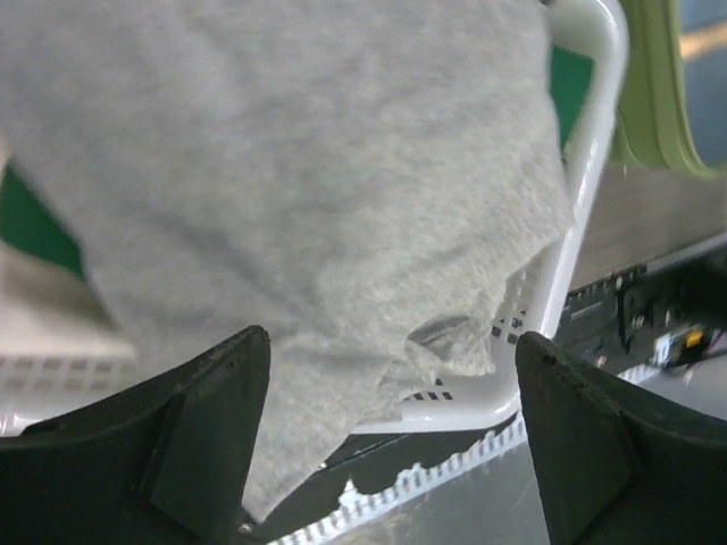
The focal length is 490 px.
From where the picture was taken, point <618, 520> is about 7 centimeters away.
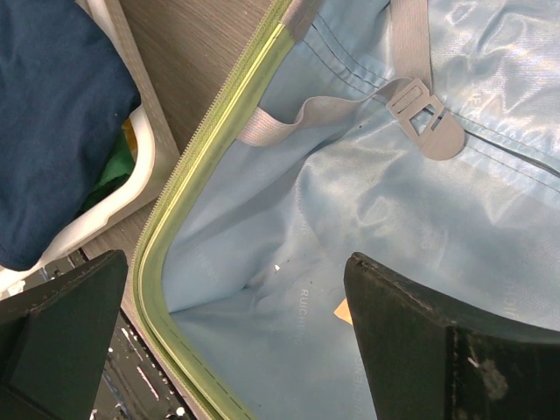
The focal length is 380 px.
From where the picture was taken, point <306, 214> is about 30 centimeters away.
